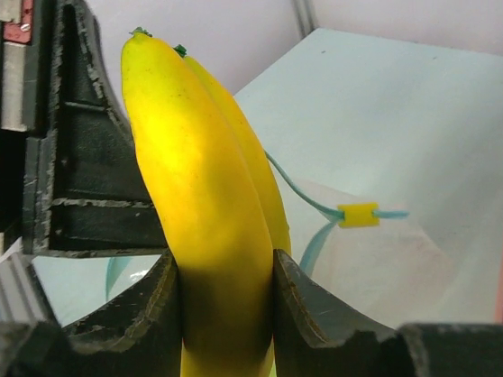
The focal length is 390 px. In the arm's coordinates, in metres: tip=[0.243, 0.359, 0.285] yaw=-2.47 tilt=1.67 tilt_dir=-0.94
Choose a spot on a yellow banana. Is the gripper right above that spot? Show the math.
Yellow banana: pixel (197, 179)
Where the gripper would land: (229, 257)
Error right in the image: about 0.012 m (measured in the arm's xy plane; from this camera angle, the point appears left of the landing spot)
Error up in the image: about -0.012 m (measured in the arm's xy plane; from this camera angle, the point appears above the landing spot)
Image right, in the arm's axes = (cos(yaw), sin(yaw)) = (cos(-2.47), sin(-2.47)) = (-0.783, -0.622)
Image up, in the arm's axes = (-sin(yaw), cos(yaw)) = (0.622, -0.783)
Move = error right * image right + error up * image up = 0.012 * (-0.783, -0.622) + (-0.012) * (0.622, -0.783) = (-0.017, 0.002) m
Goal = tip + move = (0.243, 0.359) + (-0.017, 0.002) = (0.226, 0.361) m
Distance to move = sqrt((-0.017)^2 + 0.002^2) = 0.017 m
Lined up (within 0.02 m)? 0.017 < 0.02, so yes
